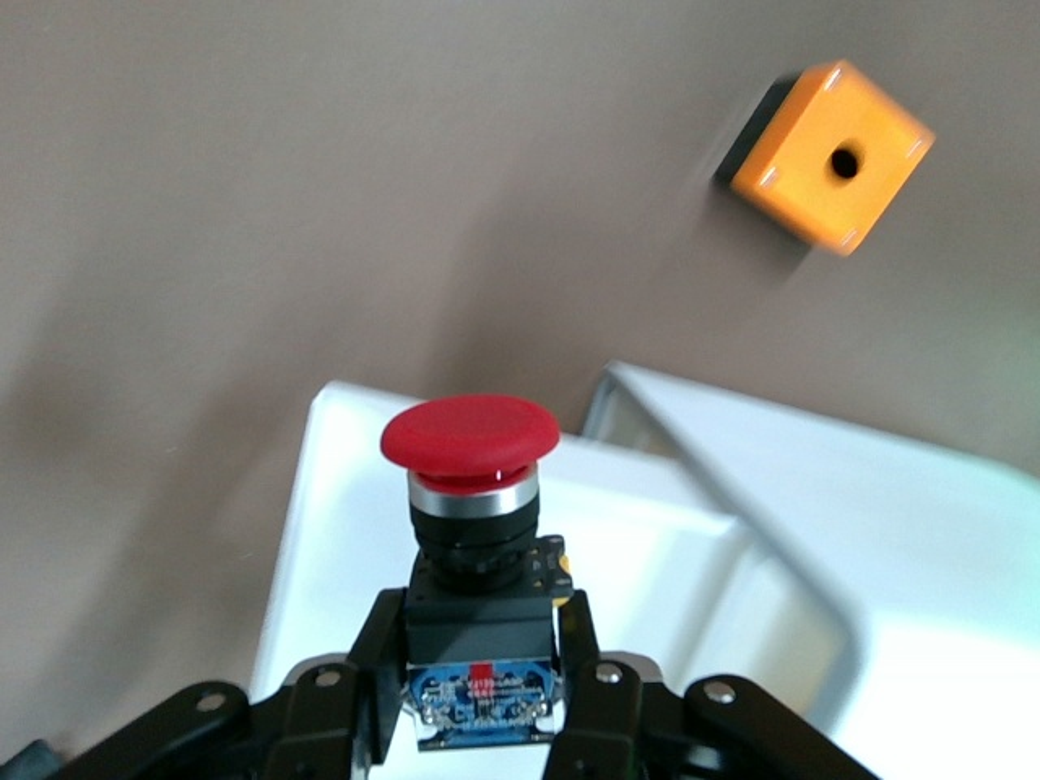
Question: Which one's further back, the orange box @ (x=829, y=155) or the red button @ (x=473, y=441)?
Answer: The orange box lies farther out.

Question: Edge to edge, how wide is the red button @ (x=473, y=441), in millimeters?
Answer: About 39 mm, judging by the image.

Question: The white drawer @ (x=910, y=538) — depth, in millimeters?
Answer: Maybe 268 mm.

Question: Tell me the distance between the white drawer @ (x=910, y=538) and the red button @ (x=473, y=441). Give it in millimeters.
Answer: I get 228 mm.

